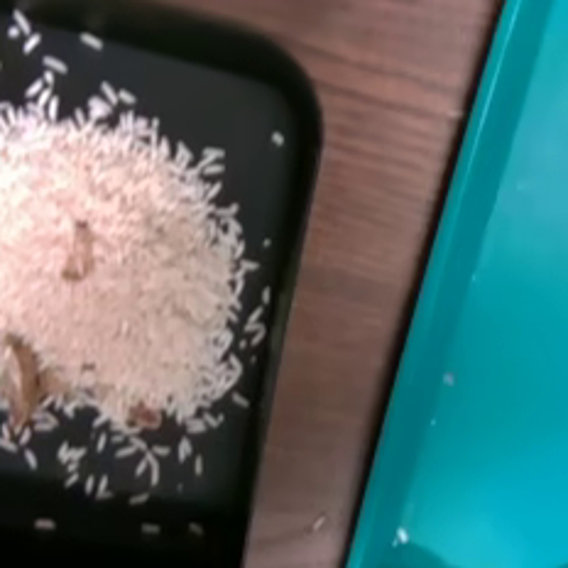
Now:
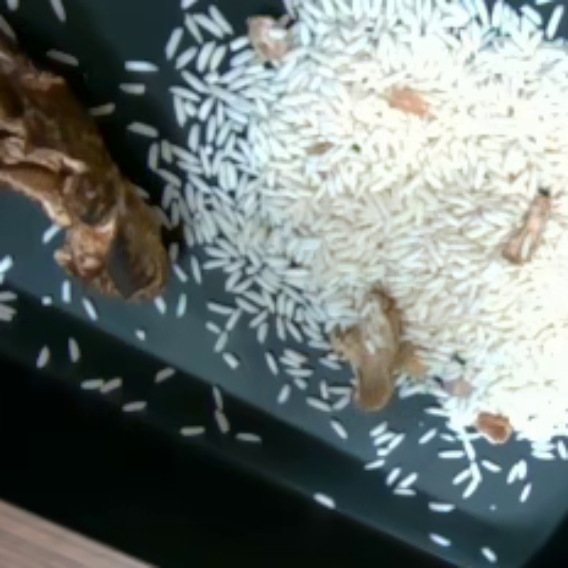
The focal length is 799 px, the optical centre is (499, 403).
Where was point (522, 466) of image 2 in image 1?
[186, 442]
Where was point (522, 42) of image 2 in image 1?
[35, 129]
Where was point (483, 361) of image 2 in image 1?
[107, 363]
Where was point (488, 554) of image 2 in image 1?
[195, 528]
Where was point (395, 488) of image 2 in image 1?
[95, 495]
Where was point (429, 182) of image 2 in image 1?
[6, 244]
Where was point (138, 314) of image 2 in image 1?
out of view
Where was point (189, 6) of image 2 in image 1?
out of view
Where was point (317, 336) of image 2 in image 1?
out of view
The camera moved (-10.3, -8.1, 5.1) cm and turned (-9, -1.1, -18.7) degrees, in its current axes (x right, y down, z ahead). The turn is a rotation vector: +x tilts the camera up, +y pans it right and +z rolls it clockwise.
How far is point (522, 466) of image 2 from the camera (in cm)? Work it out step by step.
Match in image 1: (186, 442)
Lens distortion: small
With the camera's turn undone = (186, 442) rotated by (9, 1.1, 18.7) degrees = (223, 217)
Parallax in x = 223 − 522 = -299 px
Pixels from centre = 223 − 499 = -276 px
Depth = (focal length × move right − pixels from centre × move ahead) ÷ parallax = (799 × (-10.3) − (-276) × 5.1) ÷ (-299) = (-8229.7 − (-1407.6)) ÷ (-299) = -6822.1 ÷ (-299) = 22.8 cm
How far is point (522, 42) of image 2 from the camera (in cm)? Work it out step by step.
Match in image 1: (35, 129)
Lens distortion: small
With the camera's turn undone = (35, 129) rotated by (9, 1.1, 18.7) degrees = (158, -162)
Parallax in x = 158 − 522 = -364 px
Pixels from centre = 158 − 499 = -341 px
Depth = (focal length × move right − pixels from centre × move ahead) ÷ parallax = (799 × (-10.3) − (-341) × 5.1) ÷ (-364) = (-8229.7 − (-1739.1)) ÷ (-364) = -6490.6 ÷ (-364) = 17.8 cm
